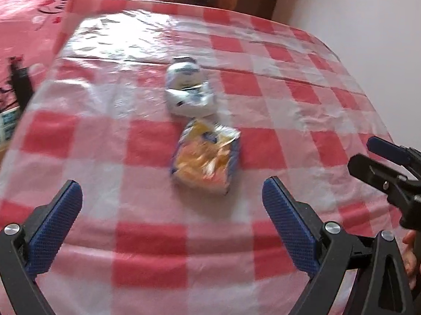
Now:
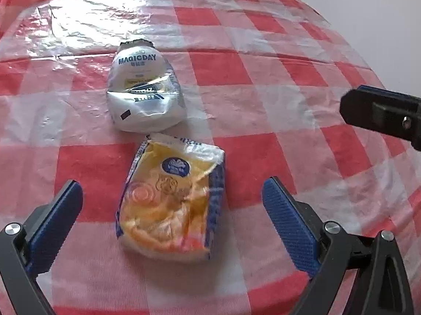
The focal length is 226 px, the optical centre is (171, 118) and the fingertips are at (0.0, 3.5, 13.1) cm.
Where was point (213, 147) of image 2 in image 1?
[233, 129]
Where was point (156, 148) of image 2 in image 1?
[200, 125]
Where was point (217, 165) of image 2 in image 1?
[235, 139]
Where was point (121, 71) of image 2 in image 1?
[176, 76]
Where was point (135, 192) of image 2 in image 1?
[185, 147]
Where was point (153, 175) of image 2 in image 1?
[196, 140]
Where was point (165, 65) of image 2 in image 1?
[204, 77]
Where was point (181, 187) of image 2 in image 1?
[213, 148]
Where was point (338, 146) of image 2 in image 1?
[322, 145]
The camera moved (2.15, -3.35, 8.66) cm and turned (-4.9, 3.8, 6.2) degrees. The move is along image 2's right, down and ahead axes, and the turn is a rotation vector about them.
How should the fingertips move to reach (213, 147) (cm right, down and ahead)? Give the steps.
In image 1: (233, 129)
Lens distortion: small
Without the rotation = (233, 129) rotated by (4.9, -3.8, -6.2) degrees = (217, 104)
Disparity in y = 104 − 147 = -43 px
Pixels from centre = 104 − 118 = -14 px
Depth = (focal length × move down − pixels from centre × move ahead) / disparity = (226 × (-3.35) − (-14) × 8.66) / (-43) = (-757.1 − (-121.24)) / (-43) = -635.86 / (-43) = 14.8 cm
Right of the camera = (x − centre x) × depth / focal length = (213 − 171) × 14.8 / 226 = 2.8 cm
Down from the camera = (y − centre y) × depth / focal length = (147 − 118) × 14.8 / 226 = 1.9 cm
Offset = (right, down, depth) − fingertips = (2.8, 1.9, 14.8) − (0.0, 3.5, 13.1) = (2.8, -1.6, 1.7) cm
Is that point where the fingertips would close? no
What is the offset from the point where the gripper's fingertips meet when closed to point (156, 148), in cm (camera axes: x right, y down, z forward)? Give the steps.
In image 1: (200, 125)
Lens distortion: small
Without the rotation = (200, 125) rotated by (4.9, -3.8, -6.2) degrees = (184, 103)
Disparity in y = 103 − 148 = -45 px
Pixels from centre = 103 − 118 = -15 px
Depth = (focal length × move down − pixels from centre × move ahead) / disparity = (226 × (-3.35) − (-15) × 8.66) / (-45) = (-757.1 − (-129.9)) / (-45) = -627.2 / (-45) = 13.9 cm
Right of the camera = (x − centre x) × depth / focal length = (156 − 171) × 13.9 / 226 = -0.9 cm
Down from the camera = (y − centre y) × depth / focal length = (148 − 118) × 13.9 / 226 = 1.8 cm
Offset = (right, down, depth) − fingertips = (-0.9, 1.8, 13.9) − (0.0, 3.5, 13.1) = (-0.9, -1.7, 0.8) cm
Is that point where the fingertips would close? maybe
